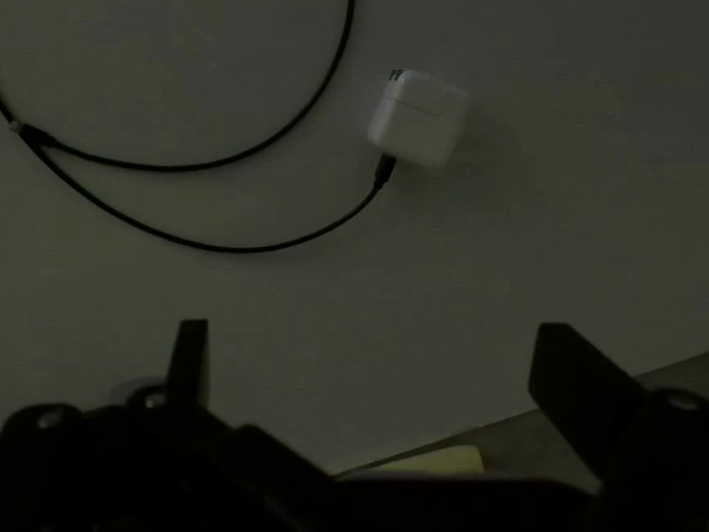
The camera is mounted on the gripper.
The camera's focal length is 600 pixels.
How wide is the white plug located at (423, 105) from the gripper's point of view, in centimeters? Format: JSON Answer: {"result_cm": 5}
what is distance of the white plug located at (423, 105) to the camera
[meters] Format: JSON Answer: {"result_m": 0.33}
